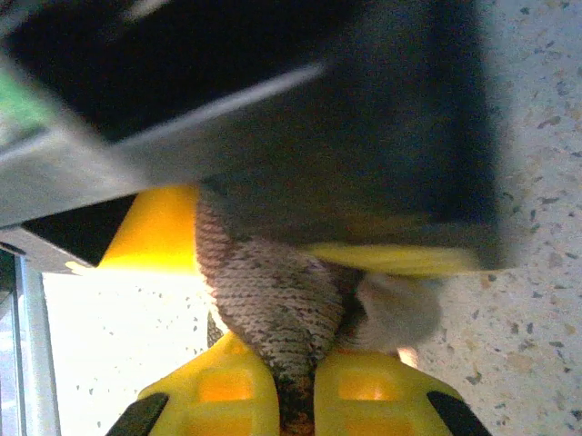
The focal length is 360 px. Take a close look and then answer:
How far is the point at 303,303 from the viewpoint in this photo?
0.076 metres

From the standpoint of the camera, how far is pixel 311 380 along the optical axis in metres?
0.068

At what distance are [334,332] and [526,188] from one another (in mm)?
62

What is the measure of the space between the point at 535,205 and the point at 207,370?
0.285ft

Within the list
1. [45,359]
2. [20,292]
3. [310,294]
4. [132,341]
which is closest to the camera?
[310,294]

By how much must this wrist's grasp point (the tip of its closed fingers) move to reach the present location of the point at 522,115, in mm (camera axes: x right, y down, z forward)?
(60, -63, 1)

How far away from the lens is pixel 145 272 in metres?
0.090

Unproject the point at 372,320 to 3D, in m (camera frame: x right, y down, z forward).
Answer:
(0.019, 0.024, 0.085)

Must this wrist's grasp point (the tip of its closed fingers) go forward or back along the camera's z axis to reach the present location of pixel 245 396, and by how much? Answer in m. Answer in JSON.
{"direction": "back", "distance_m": 0.026}

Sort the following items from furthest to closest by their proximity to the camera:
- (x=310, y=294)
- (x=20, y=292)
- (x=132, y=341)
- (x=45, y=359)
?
(x=20, y=292) → (x=45, y=359) → (x=132, y=341) → (x=310, y=294)

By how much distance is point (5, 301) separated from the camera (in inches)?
9.92

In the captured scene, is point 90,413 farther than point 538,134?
Yes

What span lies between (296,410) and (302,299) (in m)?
0.021

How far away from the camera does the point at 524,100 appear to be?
0.095 meters

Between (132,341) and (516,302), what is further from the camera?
(132,341)

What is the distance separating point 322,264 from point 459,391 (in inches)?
2.00

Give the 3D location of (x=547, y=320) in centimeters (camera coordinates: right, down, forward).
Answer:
(6.0, 2.3, 8.3)

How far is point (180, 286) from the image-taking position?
0.505 ft

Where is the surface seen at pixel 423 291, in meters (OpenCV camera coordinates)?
(0.036, 0.019, 0.098)

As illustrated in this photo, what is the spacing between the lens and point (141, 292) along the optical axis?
16.8cm

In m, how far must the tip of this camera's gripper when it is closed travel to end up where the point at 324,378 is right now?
0.025

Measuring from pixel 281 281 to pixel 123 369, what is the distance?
0.130m

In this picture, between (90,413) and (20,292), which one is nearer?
(90,413)

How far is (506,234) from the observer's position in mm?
91

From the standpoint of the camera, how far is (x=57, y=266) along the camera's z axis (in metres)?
0.083

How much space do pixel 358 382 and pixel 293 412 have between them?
15 millimetres

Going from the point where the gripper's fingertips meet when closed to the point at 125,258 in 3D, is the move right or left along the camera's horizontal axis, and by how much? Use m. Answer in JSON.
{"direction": "left", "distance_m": 0.042}
